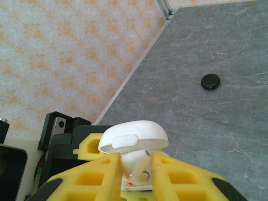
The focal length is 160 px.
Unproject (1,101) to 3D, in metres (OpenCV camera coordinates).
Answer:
(-0.416, 0.006, 0.502)

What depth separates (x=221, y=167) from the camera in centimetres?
34.9

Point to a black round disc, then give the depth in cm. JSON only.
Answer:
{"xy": [210, 81], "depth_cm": 44.4}

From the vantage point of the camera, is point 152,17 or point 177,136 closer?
point 177,136

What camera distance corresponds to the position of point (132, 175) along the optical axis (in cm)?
9.2

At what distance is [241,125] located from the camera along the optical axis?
36.8cm

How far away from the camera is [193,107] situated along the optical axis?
0.454m

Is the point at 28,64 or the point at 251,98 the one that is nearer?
the point at 251,98

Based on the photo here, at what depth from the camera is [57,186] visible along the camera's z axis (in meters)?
0.059

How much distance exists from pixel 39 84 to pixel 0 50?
0.459 ft

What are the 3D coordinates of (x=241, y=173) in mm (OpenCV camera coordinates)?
(213, 149, 327)

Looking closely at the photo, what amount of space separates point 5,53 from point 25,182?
49.6 cm

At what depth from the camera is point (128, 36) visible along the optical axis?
28.26 inches

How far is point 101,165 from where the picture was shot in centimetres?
7.5

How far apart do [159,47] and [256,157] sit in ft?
1.614

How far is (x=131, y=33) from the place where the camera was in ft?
2.359

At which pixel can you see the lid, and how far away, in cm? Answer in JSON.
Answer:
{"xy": [134, 136], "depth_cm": 9.4}

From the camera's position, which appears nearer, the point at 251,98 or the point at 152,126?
the point at 152,126

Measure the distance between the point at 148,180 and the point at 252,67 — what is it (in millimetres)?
452

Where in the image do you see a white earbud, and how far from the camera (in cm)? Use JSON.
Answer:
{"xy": [136, 161], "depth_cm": 9.1}
